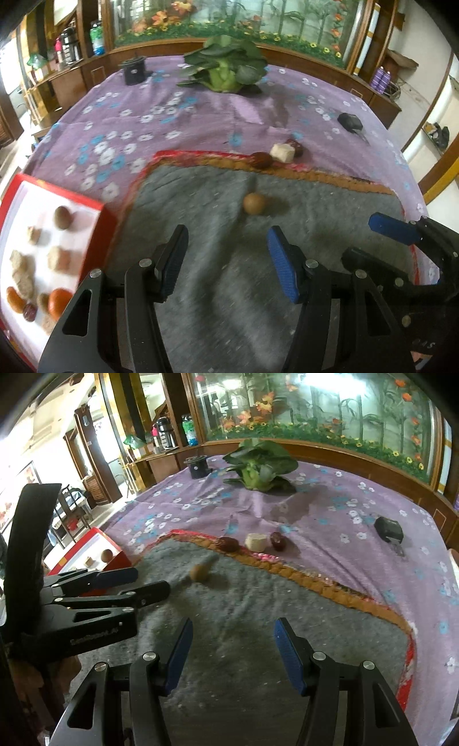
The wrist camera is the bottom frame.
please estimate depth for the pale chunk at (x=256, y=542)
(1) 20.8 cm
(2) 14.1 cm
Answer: 1
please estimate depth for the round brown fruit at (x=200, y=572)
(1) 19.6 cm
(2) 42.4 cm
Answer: 1
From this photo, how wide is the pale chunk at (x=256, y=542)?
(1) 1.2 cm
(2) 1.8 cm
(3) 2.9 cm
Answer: 3
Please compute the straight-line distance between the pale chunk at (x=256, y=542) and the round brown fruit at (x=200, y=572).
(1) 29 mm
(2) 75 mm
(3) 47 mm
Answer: 2
